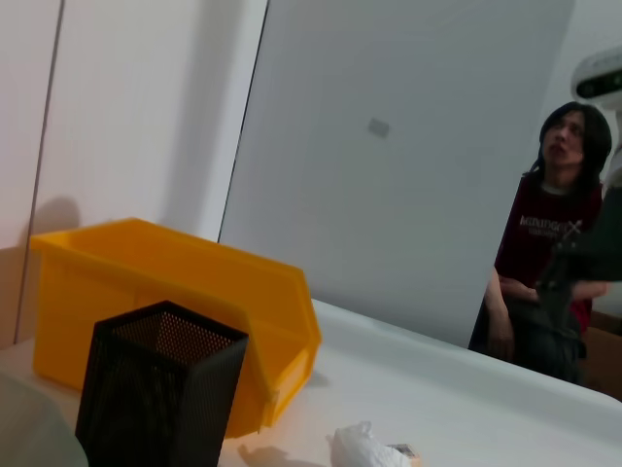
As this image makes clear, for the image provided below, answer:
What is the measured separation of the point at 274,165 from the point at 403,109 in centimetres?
20.5

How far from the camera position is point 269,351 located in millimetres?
538

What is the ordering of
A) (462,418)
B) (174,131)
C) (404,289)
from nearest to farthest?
(462,418)
(174,131)
(404,289)

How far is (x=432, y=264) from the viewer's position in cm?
85.5

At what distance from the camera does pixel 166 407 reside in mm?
347

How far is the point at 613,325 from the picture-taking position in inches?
107.76

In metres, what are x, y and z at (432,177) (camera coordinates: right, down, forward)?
(0.181, -0.083, 0.837)

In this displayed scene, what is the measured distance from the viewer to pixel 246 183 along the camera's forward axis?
90.2 centimetres

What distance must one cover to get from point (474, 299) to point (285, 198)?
0.312 metres

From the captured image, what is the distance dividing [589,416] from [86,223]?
60.0 cm

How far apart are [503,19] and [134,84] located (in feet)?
1.597

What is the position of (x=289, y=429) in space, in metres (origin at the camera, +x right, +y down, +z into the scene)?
(-0.013, 0.165, 0.507)

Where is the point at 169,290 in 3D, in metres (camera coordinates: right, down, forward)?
(-0.097, 0.039, 0.427)

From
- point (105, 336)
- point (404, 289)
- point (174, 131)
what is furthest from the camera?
point (404, 289)

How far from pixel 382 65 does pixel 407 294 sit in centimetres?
32.9

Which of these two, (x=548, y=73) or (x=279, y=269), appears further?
(x=548, y=73)

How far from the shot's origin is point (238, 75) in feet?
2.736

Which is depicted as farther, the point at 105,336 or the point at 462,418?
the point at 462,418

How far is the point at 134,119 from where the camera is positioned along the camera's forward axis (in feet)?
2.071

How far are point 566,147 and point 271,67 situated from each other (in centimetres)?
142.9

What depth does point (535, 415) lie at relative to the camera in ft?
2.163

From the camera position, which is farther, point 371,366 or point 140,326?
point 371,366

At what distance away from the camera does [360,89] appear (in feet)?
2.759
